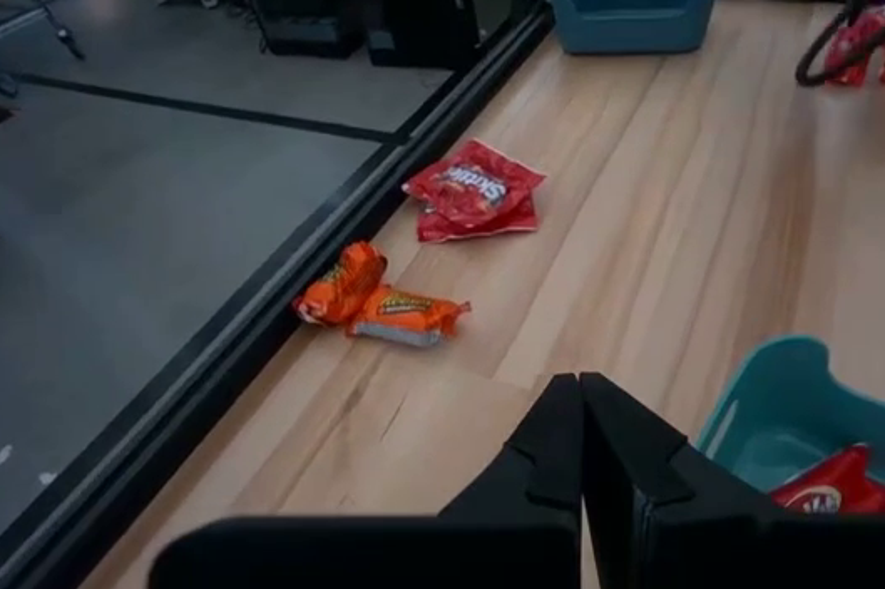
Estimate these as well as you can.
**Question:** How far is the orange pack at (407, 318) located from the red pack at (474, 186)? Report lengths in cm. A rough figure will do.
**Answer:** 12 centimeters

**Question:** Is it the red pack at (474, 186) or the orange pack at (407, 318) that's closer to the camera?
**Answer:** The orange pack

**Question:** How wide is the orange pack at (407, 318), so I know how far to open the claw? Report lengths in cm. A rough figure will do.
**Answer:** 3 centimeters

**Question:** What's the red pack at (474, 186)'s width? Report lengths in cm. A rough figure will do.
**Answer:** 9 centimeters

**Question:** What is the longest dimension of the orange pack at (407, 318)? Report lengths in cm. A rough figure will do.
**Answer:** 6 centimeters

